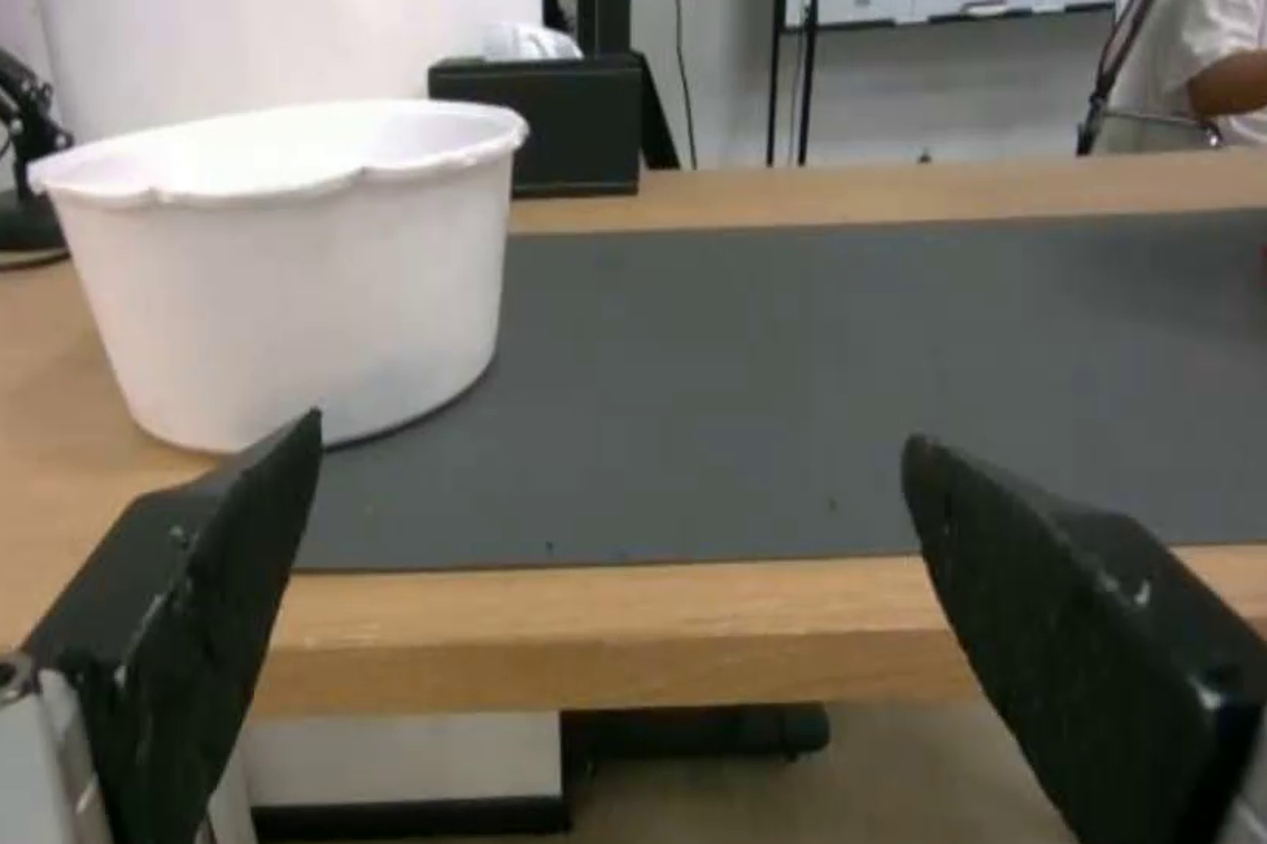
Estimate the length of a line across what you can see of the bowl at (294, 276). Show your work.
Actual size: about 18.9 cm
Edge pixels: (84, 293), (504, 260)
Apparent size = sqrt((504 - 84)^2 + (293 - 260)^2) = 421 px
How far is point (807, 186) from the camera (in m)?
0.76
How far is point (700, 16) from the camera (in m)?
2.82
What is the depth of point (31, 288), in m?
0.56
